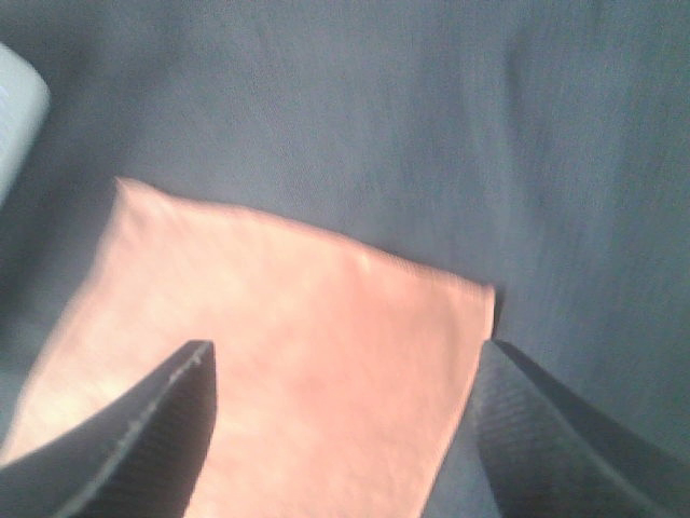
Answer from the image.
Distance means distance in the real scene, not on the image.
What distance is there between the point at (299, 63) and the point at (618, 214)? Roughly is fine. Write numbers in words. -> Twenty-seven centimetres.
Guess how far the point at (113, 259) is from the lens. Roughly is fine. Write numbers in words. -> Forty-five centimetres.
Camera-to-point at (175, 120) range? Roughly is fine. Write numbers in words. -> Forty-seven centimetres.
